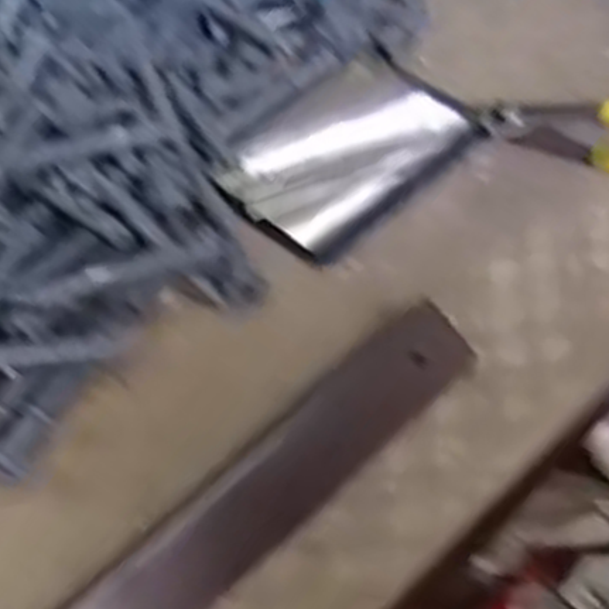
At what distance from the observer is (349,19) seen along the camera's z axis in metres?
0.655

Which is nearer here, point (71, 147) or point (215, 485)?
point (215, 485)

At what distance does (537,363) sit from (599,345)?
32 mm

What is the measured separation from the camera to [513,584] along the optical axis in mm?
1065

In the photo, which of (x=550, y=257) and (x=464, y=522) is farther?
(x=550, y=257)

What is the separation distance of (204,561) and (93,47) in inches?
11.49

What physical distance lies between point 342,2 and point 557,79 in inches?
5.36

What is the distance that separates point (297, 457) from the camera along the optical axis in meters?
0.479

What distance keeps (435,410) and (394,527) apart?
0.191ft

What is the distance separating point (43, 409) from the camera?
0.517 m

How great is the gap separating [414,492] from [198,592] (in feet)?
0.320

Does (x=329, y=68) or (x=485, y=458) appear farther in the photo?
(x=329, y=68)

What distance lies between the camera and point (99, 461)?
50.5 centimetres

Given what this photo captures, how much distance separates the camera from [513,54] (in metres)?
0.642

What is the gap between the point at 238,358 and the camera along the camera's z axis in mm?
534

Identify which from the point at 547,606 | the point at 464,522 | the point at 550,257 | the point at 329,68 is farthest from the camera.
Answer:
the point at 547,606

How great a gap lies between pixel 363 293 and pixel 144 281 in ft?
0.347

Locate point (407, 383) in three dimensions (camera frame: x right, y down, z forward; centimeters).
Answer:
(4.6, 3.5, 49.5)

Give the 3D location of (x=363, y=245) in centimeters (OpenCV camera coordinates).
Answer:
(3.0, -3.0, 56.8)

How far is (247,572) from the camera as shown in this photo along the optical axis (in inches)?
18.28

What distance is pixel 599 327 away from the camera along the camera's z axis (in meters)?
0.510

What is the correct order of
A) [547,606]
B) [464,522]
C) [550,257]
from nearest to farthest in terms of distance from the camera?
[464,522] → [550,257] → [547,606]

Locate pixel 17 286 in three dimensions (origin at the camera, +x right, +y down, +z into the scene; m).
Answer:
(-0.137, -0.009, 0.544)
